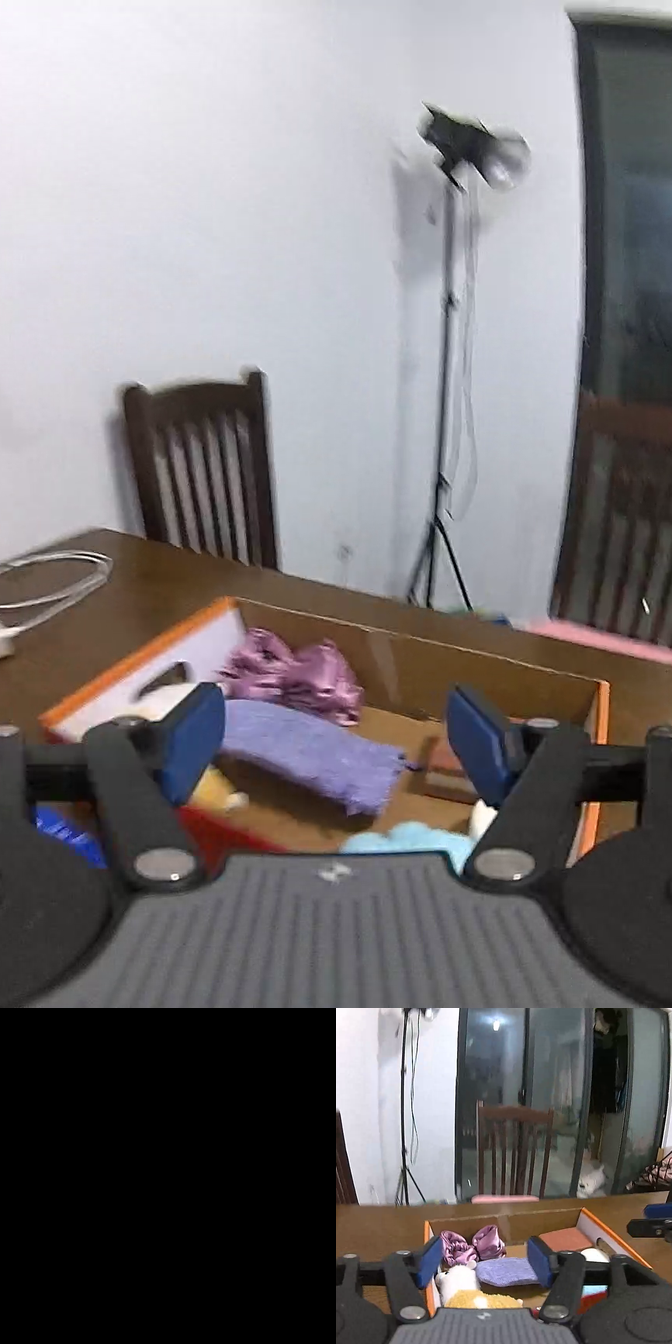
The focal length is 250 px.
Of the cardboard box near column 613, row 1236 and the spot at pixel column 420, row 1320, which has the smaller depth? spot at pixel column 420, row 1320
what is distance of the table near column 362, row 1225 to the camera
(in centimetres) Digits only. 49.9
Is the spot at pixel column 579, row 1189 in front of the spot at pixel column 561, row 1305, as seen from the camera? no
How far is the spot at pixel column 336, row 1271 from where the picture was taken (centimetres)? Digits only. 7.2
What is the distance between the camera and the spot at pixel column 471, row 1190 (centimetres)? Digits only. 220.1
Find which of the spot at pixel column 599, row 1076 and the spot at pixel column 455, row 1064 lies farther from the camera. spot at pixel column 599, row 1076
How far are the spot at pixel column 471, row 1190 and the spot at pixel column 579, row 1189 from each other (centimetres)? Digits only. 112.8
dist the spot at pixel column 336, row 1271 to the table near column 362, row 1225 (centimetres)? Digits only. 51.1
